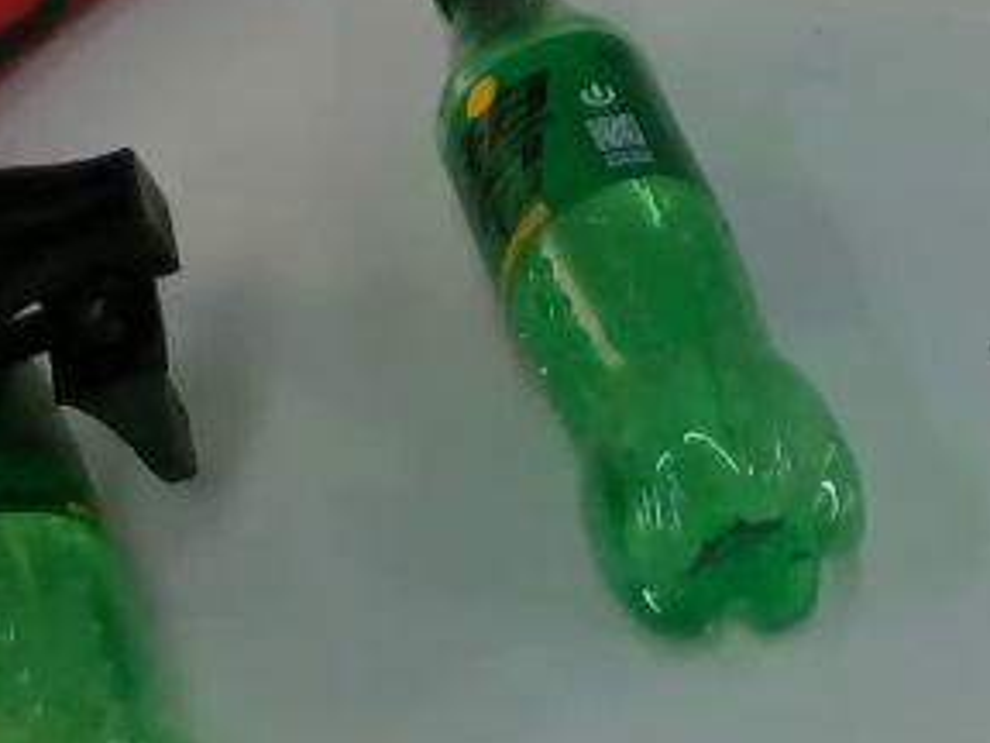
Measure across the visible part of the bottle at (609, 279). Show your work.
Actual size: about 5.6 cm
Opposite edges: (509, 318), (726, 234)
Size in pixels = sqrt((726 - 509)^2 + (318 - 234)^2) = 233 px
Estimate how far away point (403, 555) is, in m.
0.493
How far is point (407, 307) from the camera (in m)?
0.547
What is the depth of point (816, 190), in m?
0.566
